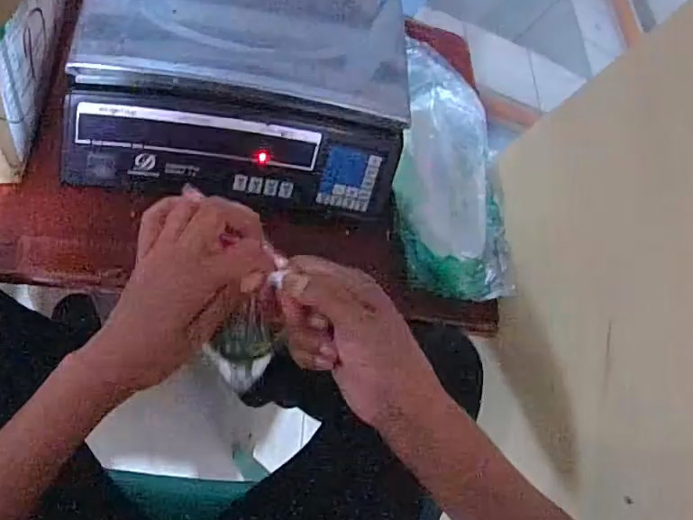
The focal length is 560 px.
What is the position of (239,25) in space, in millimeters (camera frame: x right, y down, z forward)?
(-94, -241, 522)

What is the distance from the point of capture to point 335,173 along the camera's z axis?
577 mm

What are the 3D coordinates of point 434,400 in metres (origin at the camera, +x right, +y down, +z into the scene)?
(0.057, 0.084, 0.333)

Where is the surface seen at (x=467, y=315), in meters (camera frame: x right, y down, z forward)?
(0.147, 0.062, 0.656)

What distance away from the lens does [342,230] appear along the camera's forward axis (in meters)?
0.602

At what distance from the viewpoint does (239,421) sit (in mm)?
915

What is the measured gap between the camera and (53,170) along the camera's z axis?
0.526 meters

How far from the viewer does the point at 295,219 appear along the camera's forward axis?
0.586 metres

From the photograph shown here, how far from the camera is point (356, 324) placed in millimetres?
337

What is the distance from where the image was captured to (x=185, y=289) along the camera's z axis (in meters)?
0.335

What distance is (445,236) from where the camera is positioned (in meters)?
0.650

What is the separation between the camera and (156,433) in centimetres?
86.4
